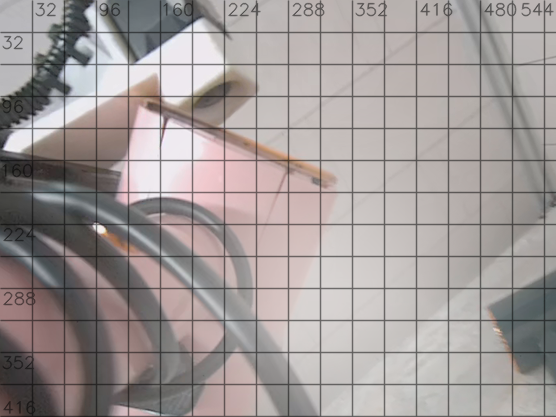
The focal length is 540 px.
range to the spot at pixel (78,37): 26.0 cm
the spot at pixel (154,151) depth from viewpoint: 22.0 cm
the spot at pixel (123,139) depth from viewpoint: 25.6 cm
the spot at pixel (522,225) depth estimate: 85.7 cm
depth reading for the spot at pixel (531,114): 81.2 cm
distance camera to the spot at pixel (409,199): 81.4 cm
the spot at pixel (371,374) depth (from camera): 72.3 cm
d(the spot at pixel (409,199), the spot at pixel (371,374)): 25.4 cm
